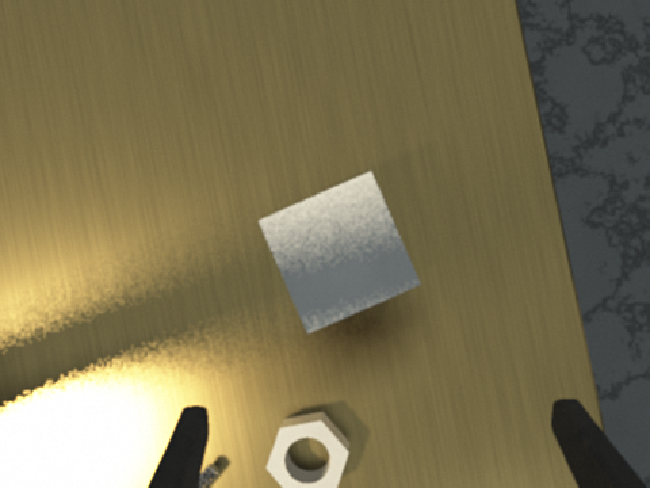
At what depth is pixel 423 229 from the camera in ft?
1.243

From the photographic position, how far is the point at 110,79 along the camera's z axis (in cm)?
38.7

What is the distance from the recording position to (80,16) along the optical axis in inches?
15.29

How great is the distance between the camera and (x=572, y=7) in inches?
40.87

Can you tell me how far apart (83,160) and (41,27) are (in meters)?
0.079

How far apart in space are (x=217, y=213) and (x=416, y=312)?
124mm

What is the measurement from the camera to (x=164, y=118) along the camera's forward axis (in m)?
0.386

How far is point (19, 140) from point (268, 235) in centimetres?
16.9

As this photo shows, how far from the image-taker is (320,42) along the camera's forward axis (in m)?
0.382

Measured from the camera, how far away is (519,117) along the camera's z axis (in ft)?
1.238

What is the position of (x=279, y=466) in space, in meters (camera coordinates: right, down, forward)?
(-0.024, 0.117, 0.360)

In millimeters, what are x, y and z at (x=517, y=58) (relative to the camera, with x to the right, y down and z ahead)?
(107, -103, 378)

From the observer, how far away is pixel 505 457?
375mm

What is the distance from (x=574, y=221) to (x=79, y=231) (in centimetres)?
83.0
